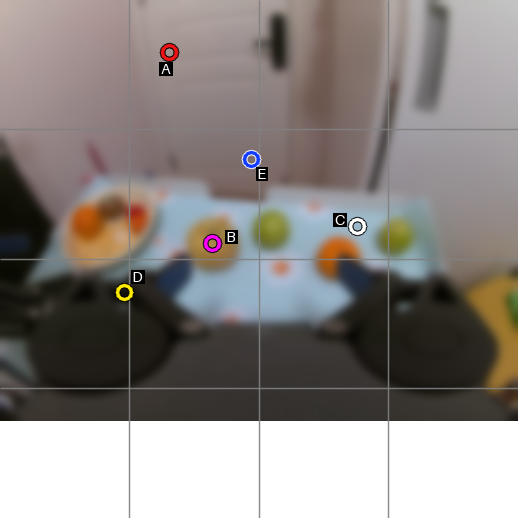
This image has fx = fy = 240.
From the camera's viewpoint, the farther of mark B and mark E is mark E.
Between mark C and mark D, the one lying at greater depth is mark C.
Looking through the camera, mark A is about 1.034 meters away.
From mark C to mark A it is 1.238 meters.
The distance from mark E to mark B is 1.144 meters.
